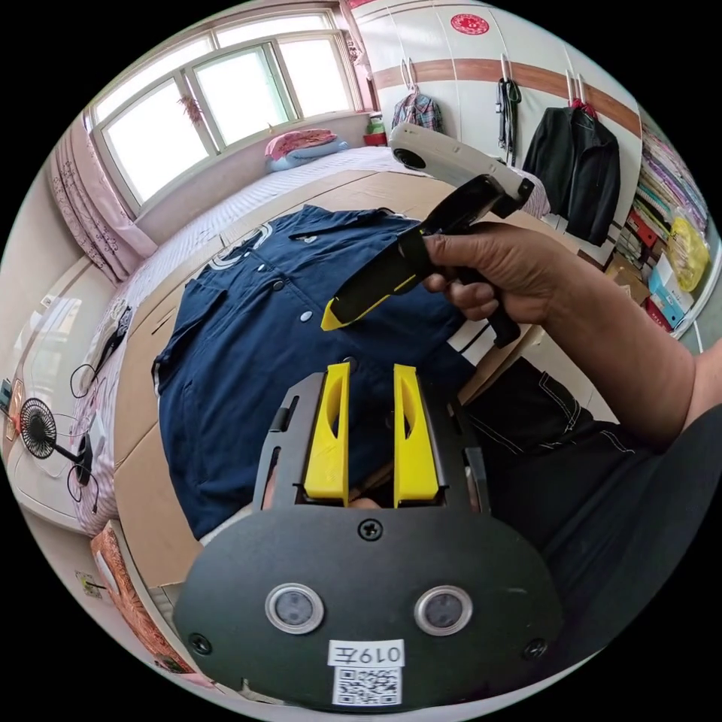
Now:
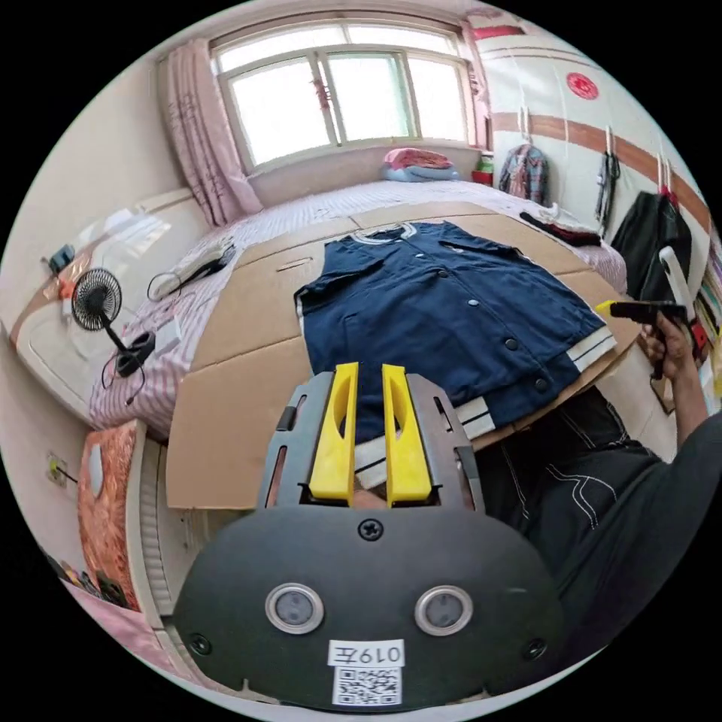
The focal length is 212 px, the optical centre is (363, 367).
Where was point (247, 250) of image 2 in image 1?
[138, 310]
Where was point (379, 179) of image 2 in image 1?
[265, 174]
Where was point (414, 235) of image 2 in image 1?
[269, 237]
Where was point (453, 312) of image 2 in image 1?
[279, 342]
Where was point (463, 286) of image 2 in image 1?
[299, 295]
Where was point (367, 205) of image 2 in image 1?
[244, 211]
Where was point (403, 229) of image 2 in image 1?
[260, 234]
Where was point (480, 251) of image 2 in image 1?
[337, 230]
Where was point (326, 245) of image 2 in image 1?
[186, 287]
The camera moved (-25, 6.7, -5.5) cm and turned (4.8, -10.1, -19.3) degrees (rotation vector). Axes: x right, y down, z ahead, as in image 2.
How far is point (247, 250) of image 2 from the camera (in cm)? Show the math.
Same point in image 1: (138, 310)
Lens distortion: too large to triangulate
Depth by eye ~ 97.4 cm
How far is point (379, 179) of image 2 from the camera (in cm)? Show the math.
Same point in image 1: (265, 174)
Lens distortion: too large to triangulate
Depth by eye ~ 215.6 cm
